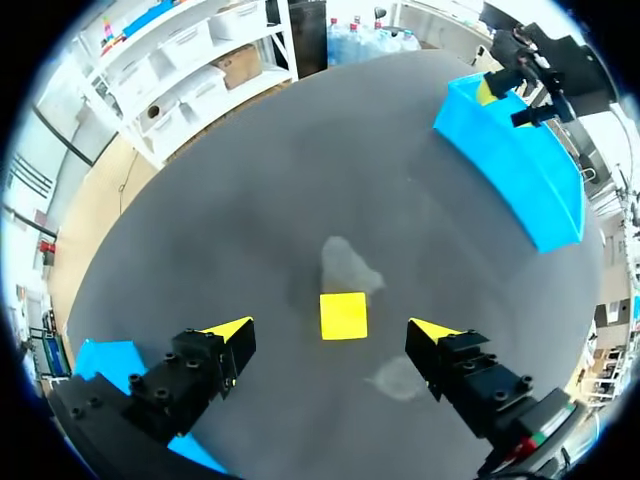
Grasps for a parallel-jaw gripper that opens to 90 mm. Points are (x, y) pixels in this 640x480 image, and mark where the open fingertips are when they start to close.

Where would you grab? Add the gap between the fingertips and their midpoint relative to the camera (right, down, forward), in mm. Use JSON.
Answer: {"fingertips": [[309, 316], [374, 311]], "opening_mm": 50, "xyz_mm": [9, 53, 153]}

